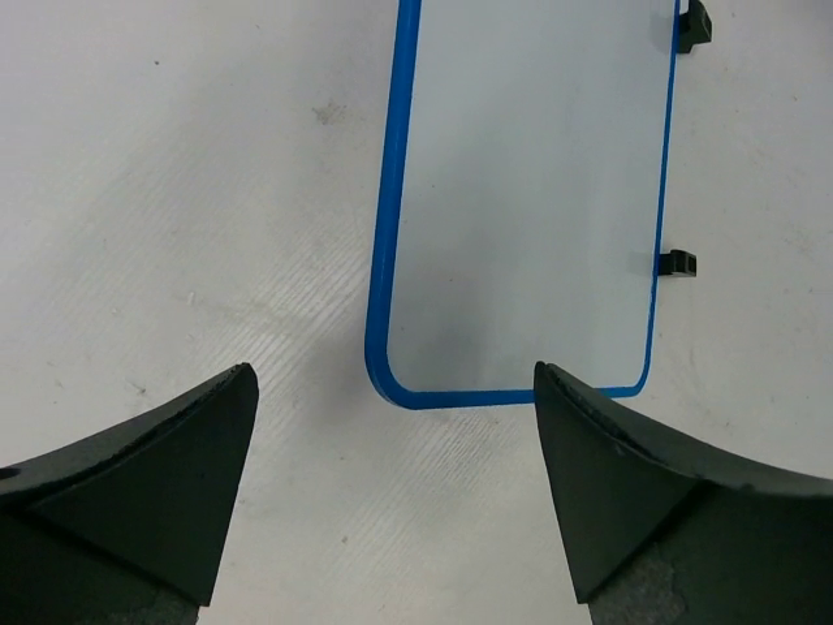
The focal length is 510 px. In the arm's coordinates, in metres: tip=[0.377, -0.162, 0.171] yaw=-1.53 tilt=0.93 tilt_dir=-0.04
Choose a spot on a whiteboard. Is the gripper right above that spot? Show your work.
Whiteboard: pixel (556, 166)
Where the gripper would land: (395, 375)
Offset right in the image ≈ 0.074 m
Offset up in the image ≈ 0.088 m
Image right, in the arm's axes = (cos(yaw), sin(yaw)) = (cos(-1.53), sin(-1.53)) = (0.041, -0.999)
Image up, in the arm's axes = (-sin(yaw), cos(yaw)) = (0.999, 0.041)
Move = offset right × image right + offset up × image up = 0.074 × (0.041, -0.999) + 0.088 × (0.999, 0.041) = (0.091, -0.070) m
Target = tip + move = (0.377, -0.162) + (0.091, -0.070) = (0.468, -0.232) m
Distance to move = √(0.091² + (-0.070)²) = 0.115 m
Lined up (within 0.02 m)? 0.115 ≥ 0.02, so no
